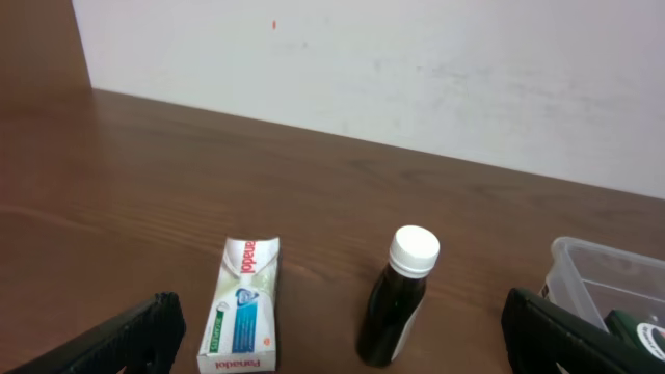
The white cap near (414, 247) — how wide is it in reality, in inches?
1 inch

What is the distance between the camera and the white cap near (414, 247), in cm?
21 centimeters

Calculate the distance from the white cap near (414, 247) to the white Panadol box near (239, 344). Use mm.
134 millimeters

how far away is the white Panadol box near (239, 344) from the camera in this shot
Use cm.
23 centimeters

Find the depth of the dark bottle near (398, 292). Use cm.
22 centimeters

